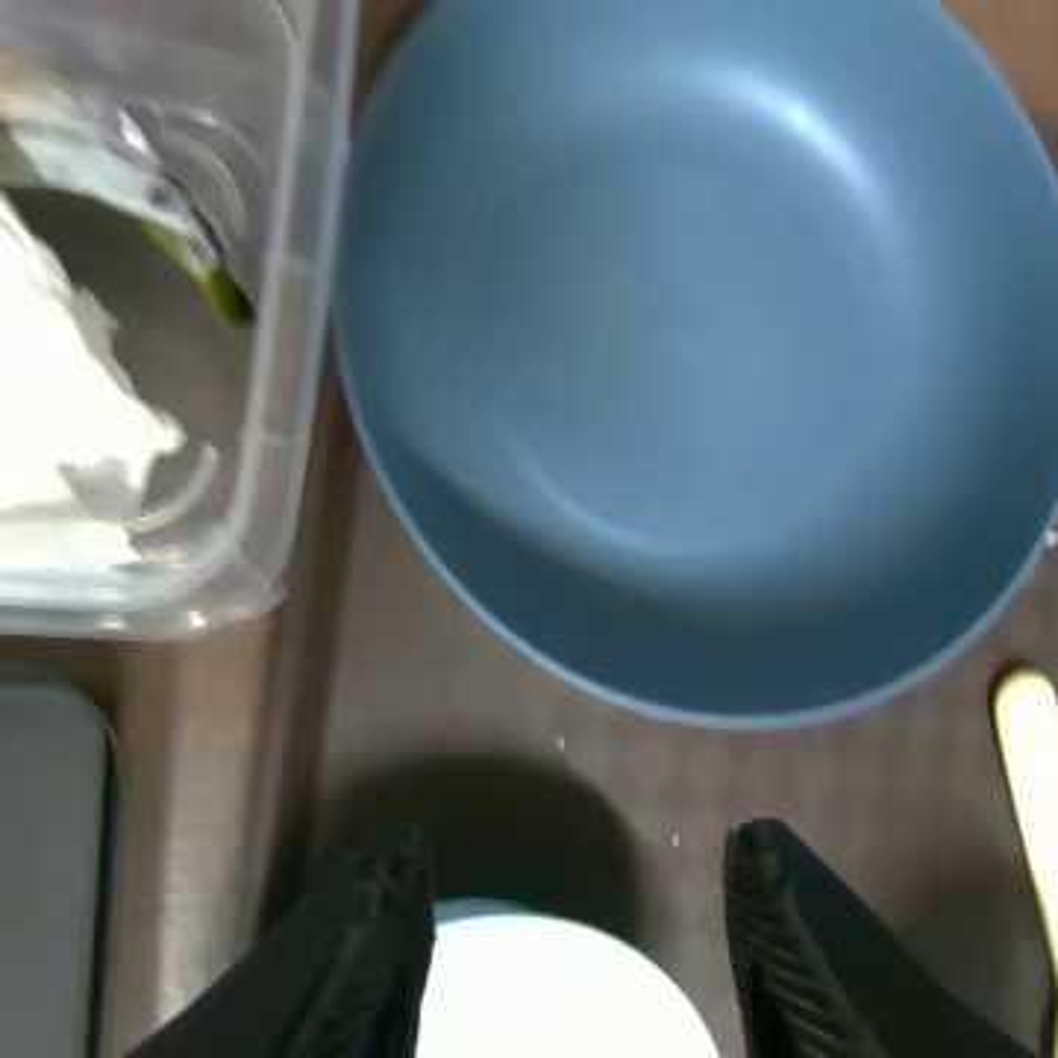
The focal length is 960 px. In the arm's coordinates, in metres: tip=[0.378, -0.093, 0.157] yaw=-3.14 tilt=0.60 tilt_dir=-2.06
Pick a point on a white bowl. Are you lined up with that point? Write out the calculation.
White bowl: pixel (551, 991)
Spot straight below the gripper: (373, 694)
Gap right in the image ≈ 0.037 m
Gap up in the image ≈ -0.065 m
Image right, in the arm's axes = (cos(yaw), sin(yaw)) = (cos(-3.14), sin(-3.14)) = (-1.000, -0.002)
Image up, in the arm's axes = (-sin(yaw), cos(yaw)) = (0.002, -1.000)
Move = gap right × image right + gap up × image up = 0.037 × (-1.000, -0.002) + (-0.065) × (0.002, -1.000) = (-0.037, 0.065) m
Goal = tip + move = (0.378, -0.093) + (-0.037, 0.065) = (0.341, -0.028) m
Length of the move = √((-0.037)² + 0.065²) = 0.075 m
Lined up (within 0.02 m)? 0.075 ≥ 0.02, so no
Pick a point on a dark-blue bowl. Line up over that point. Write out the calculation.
Dark-blue bowl: pixel (712, 339)
Spot straight below the gripper: (373, 694)
Gap right in the image ≈ 0.094 m
Gap up in the image ≈ 0.101 m
Image right, in the arm's axes = (cos(yaw), sin(yaw)) = (cos(-3.14), sin(-3.14)) = (-1.000, -0.002)
Image up, in the arm's axes = (-sin(yaw), cos(yaw)) = (0.002, -1.000)
Move = gap right × image right + gap up × image up = 0.094 × (-1.000, -0.002) + 0.101 × (0.002, -1.000) = (-0.094, -0.101) m
Goal = tip + move = (0.378, -0.093) + (-0.094, -0.101) = (0.284, -0.194) m
Length of the move = √((-0.094)² + (-0.101)²) = 0.138 m
Lined up to begin with (within 0.02 m)? 0.138 ≥ 0.02, so no
